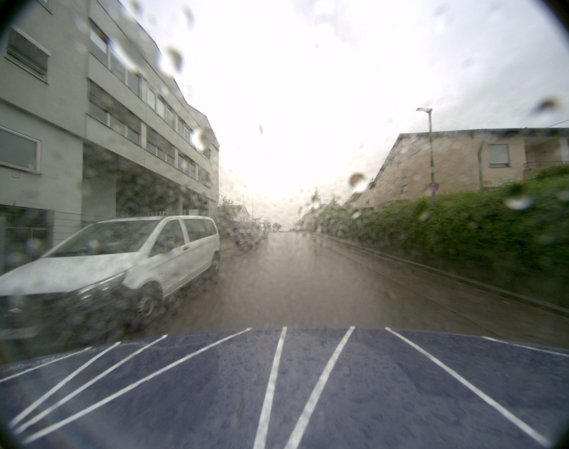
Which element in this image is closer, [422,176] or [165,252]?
[165,252]

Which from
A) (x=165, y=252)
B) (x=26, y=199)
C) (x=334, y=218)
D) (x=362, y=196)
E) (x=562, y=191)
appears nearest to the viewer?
(x=165, y=252)

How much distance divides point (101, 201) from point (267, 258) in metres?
13.9

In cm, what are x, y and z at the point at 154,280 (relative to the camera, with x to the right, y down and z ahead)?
(-225, 93, 343)

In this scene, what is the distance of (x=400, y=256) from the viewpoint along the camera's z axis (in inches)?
431

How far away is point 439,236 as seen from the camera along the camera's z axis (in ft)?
25.6

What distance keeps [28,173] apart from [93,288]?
1037 cm

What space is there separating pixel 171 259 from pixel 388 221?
11.1m

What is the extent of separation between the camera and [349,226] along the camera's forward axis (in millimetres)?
18417

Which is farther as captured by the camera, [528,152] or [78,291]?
[528,152]

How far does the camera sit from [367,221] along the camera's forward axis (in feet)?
46.6

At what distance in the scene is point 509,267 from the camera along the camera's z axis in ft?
19.1

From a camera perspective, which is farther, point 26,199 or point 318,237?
point 318,237

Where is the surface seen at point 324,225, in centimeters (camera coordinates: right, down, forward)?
(577, -14, 2940)

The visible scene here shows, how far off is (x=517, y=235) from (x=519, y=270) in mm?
1017

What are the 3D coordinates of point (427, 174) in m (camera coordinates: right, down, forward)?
(10.29, -3.76, 14.47)

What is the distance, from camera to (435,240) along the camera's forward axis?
8.00 meters

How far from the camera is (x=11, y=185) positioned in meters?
7.72

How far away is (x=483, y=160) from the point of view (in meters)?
11.0

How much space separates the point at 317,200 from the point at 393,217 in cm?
4120

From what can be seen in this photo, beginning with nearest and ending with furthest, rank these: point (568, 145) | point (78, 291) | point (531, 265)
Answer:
point (78, 291) < point (531, 265) < point (568, 145)

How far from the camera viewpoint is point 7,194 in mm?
7615

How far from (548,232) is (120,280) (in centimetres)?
851
